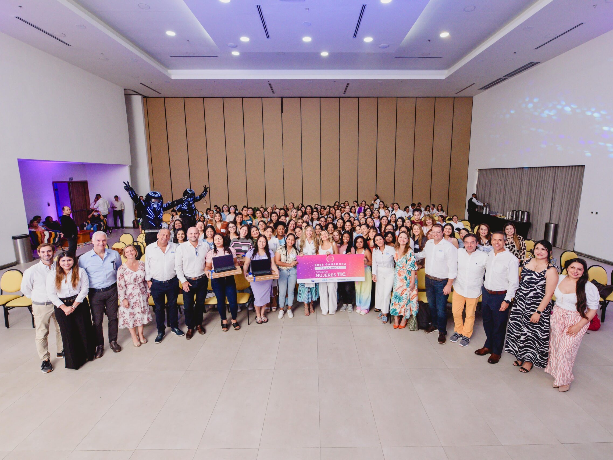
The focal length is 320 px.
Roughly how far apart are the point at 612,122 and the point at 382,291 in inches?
310

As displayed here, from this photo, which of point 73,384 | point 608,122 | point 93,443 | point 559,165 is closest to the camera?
point 93,443

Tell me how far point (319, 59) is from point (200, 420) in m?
10.7

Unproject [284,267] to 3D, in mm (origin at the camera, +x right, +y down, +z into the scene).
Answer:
(-349, 614, 5120)

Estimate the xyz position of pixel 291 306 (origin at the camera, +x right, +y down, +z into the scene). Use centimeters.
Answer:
(-25, 129, 533)

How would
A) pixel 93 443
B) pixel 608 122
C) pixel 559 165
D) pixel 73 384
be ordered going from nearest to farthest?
pixel 93 443 < pixel 73 384 < pixel 608 122 < pixel 559 165

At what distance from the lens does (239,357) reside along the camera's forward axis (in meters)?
4.16

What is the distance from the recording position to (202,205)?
50.8 ft

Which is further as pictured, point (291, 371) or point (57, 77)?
point (57, 77)

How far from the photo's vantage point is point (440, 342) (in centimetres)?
435

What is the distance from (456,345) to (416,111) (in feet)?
42.9

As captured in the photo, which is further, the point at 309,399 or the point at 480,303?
the point at 480,303

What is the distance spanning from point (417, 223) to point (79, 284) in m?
5.41

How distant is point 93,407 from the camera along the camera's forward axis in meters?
3.31

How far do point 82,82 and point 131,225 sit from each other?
616 centimetres

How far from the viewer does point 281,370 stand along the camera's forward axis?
3849 millimetres

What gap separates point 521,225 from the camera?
10.9m

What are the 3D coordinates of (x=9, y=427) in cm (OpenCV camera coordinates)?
(-283, 188, 308)

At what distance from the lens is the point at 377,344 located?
14.3 ft

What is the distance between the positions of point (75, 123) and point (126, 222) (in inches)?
203

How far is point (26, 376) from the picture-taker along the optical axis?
3860 millimetres

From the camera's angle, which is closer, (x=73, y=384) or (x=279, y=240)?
(x=73, y=384)

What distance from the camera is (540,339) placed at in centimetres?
361
